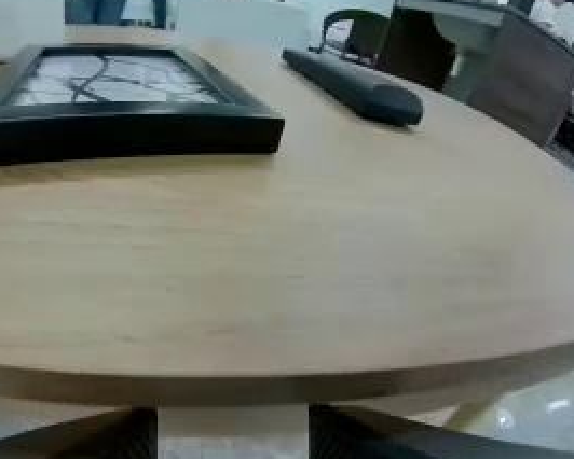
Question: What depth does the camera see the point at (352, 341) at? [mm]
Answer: 64mm, roughly.

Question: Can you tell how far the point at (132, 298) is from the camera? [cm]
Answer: 5.6cm from the camera.

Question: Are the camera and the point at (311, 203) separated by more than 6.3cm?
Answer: yes

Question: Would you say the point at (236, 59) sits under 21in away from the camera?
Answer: yes

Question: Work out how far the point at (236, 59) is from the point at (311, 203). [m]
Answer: About 0.241m.

